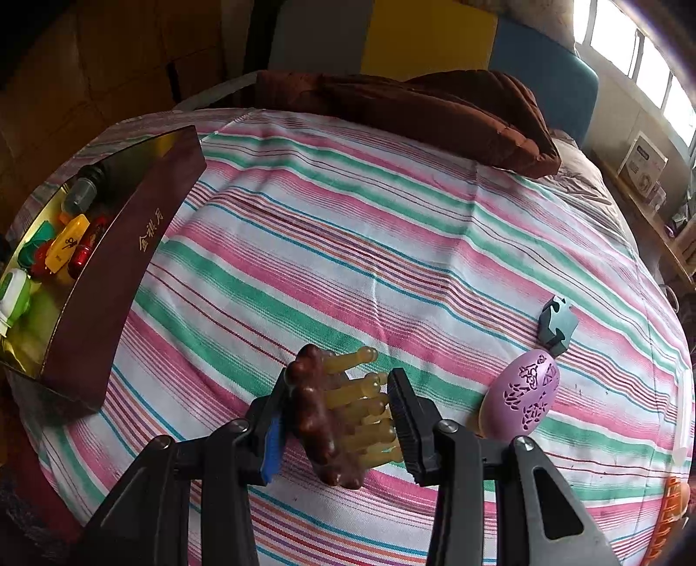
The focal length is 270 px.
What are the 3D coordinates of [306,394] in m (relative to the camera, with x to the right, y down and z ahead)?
(-0.013, 0.032, 0.091)

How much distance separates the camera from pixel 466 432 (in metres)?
0.07

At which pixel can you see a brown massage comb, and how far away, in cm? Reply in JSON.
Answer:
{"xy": [322, 414], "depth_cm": 8.9}

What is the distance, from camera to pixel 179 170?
0.634ft

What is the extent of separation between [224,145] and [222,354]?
0.918 feet

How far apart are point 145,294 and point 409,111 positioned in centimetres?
35.4

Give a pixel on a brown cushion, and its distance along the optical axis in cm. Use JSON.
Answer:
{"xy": [435, 113], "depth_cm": 26.1}

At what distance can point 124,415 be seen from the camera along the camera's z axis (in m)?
0.11

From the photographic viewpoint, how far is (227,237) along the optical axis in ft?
0.61

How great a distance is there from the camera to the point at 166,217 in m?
0.19

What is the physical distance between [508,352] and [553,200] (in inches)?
11.09

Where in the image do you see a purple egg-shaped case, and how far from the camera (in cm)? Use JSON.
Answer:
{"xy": [522, 396], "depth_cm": 11.8}

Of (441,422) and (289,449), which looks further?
(289,449)

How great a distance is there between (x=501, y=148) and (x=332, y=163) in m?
0.21

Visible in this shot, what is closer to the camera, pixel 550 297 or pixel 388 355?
pixel 388 355

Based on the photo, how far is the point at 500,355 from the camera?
0.16 metres

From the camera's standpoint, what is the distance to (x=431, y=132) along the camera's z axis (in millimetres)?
281

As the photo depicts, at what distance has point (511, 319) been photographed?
172 millimetres

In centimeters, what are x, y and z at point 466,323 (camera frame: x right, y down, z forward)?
(8.5, 1.3, 16.8)

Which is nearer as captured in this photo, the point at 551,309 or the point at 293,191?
the point at 551,309
